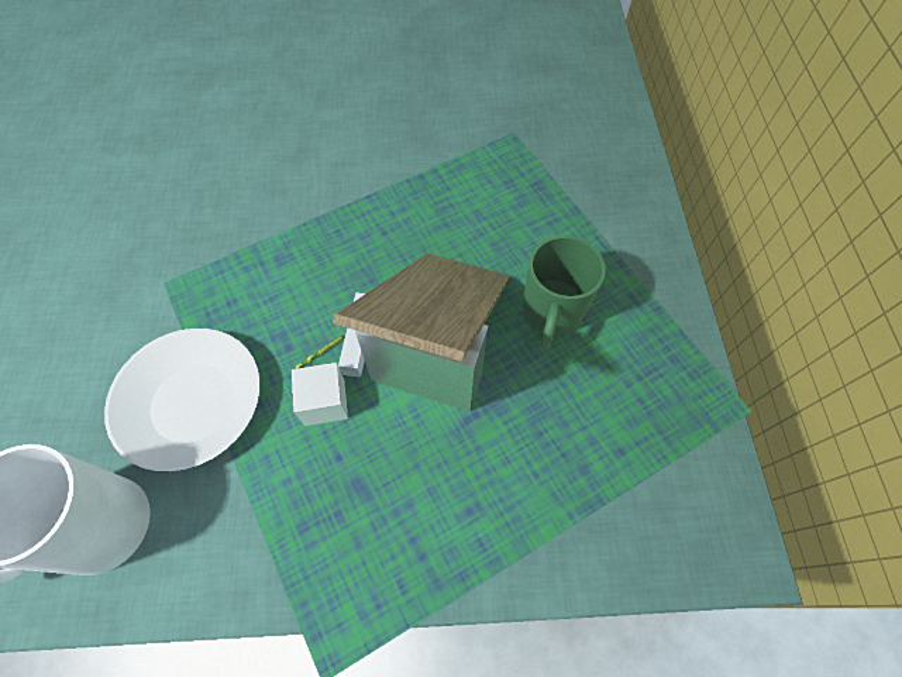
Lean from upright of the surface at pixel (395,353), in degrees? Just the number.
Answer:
0
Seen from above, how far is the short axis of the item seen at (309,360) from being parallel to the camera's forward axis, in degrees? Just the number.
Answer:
40
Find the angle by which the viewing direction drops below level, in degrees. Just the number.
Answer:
64
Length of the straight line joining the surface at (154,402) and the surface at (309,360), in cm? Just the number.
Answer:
15.2
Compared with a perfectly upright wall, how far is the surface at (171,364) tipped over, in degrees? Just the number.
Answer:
59
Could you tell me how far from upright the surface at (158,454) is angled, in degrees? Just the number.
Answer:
53
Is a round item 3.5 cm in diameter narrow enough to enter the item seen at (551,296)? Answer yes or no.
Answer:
Yes.
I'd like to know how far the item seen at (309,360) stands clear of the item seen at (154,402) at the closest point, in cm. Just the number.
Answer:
3.6
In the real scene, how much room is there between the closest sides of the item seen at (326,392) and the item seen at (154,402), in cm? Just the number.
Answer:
3.5
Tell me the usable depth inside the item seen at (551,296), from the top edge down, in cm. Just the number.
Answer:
7.1
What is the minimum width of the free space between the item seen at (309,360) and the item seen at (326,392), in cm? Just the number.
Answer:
1.6
